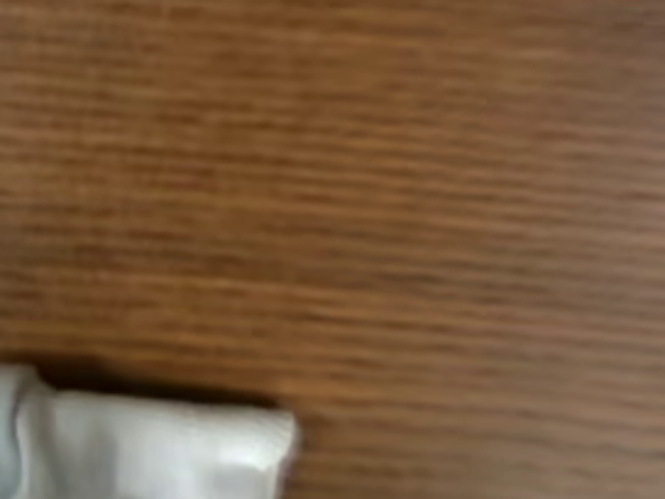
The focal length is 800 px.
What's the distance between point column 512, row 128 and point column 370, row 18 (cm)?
2.1
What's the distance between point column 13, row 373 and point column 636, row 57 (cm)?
8.4
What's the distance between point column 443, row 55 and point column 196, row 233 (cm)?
3.5
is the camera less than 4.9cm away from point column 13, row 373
No.
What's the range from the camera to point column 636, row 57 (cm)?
9.8
